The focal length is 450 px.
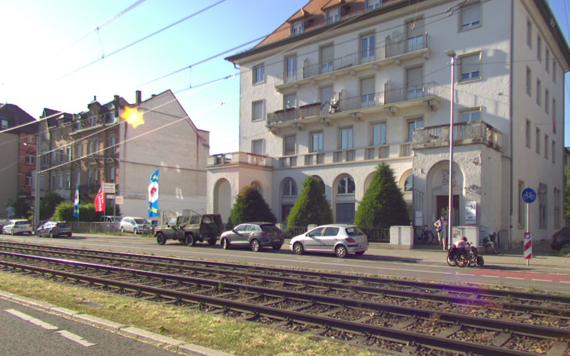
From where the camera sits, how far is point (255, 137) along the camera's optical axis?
4016 centimetres

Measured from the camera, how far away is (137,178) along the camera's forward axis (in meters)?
56.5

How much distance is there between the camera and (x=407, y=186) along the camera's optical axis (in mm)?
31037

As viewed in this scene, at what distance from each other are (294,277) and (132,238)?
3021 cm

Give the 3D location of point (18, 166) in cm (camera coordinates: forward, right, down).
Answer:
(7373, -4302, -175)

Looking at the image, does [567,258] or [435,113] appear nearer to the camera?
[567,258]

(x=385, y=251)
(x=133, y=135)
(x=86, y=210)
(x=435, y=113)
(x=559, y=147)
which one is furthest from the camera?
(x=133, y=135)

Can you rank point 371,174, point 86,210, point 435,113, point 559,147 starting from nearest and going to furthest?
point 435,113 → point 371,174 → point 559,147 → point 86,210

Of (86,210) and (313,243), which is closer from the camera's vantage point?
(313,243)

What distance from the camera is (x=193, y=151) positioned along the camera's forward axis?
208 feet

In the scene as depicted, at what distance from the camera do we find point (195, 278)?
11.5m

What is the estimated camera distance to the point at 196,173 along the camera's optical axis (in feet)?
208

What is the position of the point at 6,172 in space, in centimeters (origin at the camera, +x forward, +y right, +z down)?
(7271, -4425, -76)

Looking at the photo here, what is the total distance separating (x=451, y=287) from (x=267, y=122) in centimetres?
2963

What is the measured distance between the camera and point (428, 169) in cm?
2531

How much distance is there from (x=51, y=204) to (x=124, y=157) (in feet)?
44.5

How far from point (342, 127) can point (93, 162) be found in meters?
37.1

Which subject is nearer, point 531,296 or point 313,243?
point 531,296

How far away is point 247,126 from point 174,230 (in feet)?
47.2

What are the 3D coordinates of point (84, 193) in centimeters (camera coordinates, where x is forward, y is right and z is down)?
(5742, -2537, 199)

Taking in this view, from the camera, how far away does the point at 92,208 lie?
5173 cm

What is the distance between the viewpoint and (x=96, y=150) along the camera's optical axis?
5808cm

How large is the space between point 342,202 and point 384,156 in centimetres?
476
